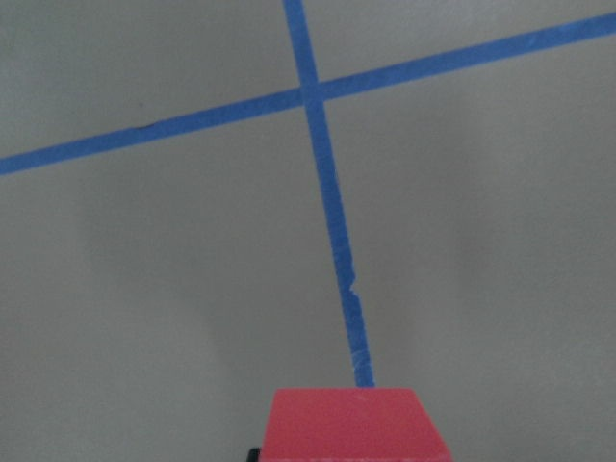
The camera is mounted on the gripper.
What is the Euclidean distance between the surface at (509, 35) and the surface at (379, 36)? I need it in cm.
6.3 cm
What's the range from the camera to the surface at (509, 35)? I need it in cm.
21.6 cm
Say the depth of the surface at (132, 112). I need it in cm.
24.9 cm
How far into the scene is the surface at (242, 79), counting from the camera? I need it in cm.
23.8 cm
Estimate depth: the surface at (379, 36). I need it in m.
0.226 m
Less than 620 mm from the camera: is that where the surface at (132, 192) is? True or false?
true
